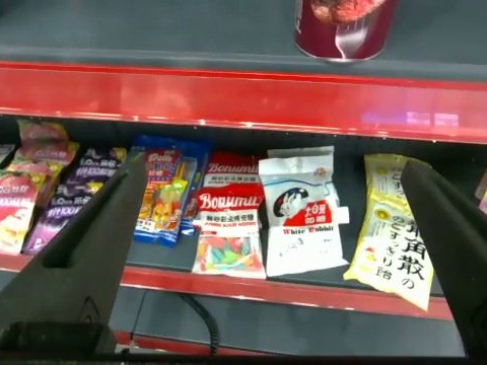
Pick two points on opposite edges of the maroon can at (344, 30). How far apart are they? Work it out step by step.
True span ≈ 5.9 cm
Edge pixels: (295, 30), (388, 30)
Span in the image = 388 - 295 = 93 px
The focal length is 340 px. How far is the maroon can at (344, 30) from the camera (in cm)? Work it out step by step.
Distance = focal length * true span / span in the image = 340 * 5.9 / 93 = 21.6 cm
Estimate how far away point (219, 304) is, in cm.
91.6
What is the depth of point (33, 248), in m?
0.618
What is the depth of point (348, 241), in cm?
59.5
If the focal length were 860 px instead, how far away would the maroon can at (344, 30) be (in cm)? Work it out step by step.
Distance = focal length * true span / span in the image = 860 * 5.9 / 93 = 54.6 cm
